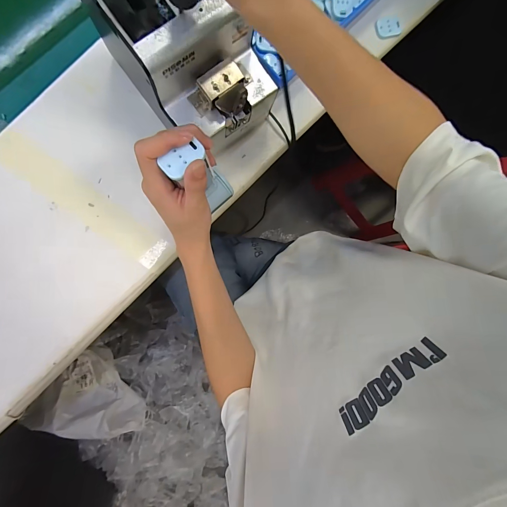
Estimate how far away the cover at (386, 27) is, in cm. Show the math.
Edges: (375, 28), (401, 28)
Physical size ≈ 3.9 cm
Size in pixels = 401 - 375 = 26 px
Focal length ≈ 280 px
Depth = focal length × physical size / size in pixels = 280 × 3.9 / 26 = 42.0 cm
